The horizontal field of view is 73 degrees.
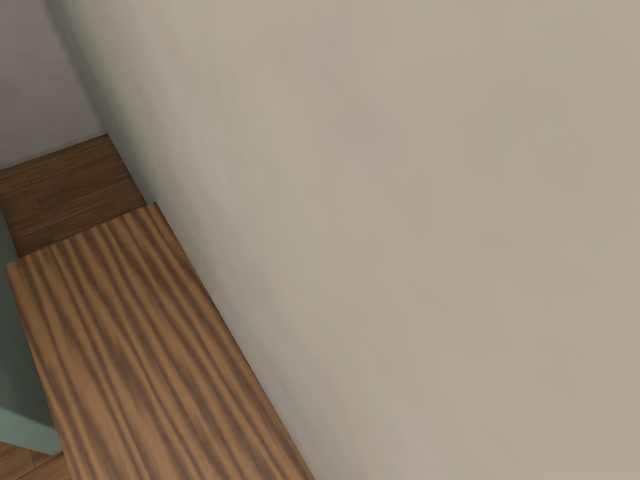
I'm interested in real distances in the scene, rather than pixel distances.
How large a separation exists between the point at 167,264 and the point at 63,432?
2.090 ft

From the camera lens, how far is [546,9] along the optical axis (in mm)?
123

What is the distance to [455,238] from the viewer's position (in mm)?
205

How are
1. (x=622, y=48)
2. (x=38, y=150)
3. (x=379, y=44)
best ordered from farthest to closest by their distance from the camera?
(x=38, y=150) → (x=379, y=44) → (x=622, y=48)

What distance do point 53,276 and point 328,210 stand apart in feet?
5.40

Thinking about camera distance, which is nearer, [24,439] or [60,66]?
[24,439]

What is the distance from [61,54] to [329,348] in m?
2.58

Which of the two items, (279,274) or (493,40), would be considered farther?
(279,274)

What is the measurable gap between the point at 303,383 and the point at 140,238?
1.24 meters

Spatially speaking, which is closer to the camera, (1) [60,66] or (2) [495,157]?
(2) [495,157]

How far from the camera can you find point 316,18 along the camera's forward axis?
0.727 ft

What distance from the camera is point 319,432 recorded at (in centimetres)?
82.4

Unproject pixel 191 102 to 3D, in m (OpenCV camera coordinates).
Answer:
(-0.157, -0.168, 0.527)

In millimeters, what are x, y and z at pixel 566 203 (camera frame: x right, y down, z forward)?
(83, -12, 145)

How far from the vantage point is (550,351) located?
184mm

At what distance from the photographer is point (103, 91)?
5.245 ft

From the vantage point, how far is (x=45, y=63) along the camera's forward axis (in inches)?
91.34

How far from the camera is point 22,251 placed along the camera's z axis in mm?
2322

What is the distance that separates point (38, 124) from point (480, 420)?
2.98 m

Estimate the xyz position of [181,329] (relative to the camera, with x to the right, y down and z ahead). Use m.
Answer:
(-0.493, 0.319, 1.531)

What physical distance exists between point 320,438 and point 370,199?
72.2 centimetres

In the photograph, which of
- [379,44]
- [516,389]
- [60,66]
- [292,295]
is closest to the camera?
[379,44]

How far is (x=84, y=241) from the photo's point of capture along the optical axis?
1702 millimetres
